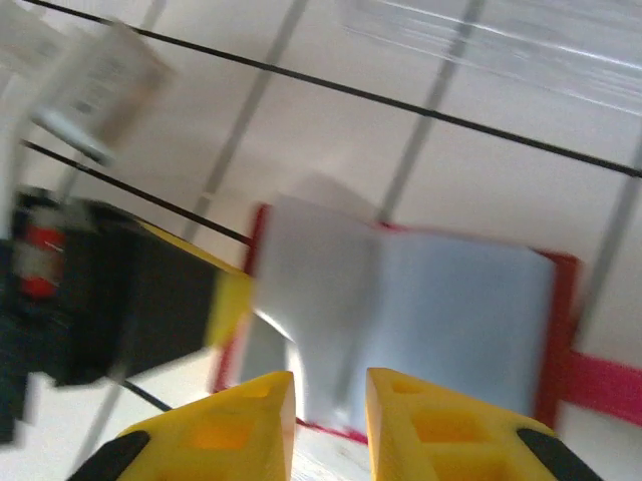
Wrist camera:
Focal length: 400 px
Q: So how far away from us is pixel (292, 140) in this picture, in centimeters?
A: Approx. 22.3 centimetres
Q: Of pixel (519, 345) and pixel (222, 163), which is a longer way from the camera?
A: Pixel (222, 163)
Q: How far does pixel (588, 110) sit from pixel (496, 190), in centimeters?
A: Approx. 5.8 centimetres
Q: Identify whichever of pixel (87, 381) and pixel (236, 166) lies farther from the camera.
A: Pixel (236, 166)
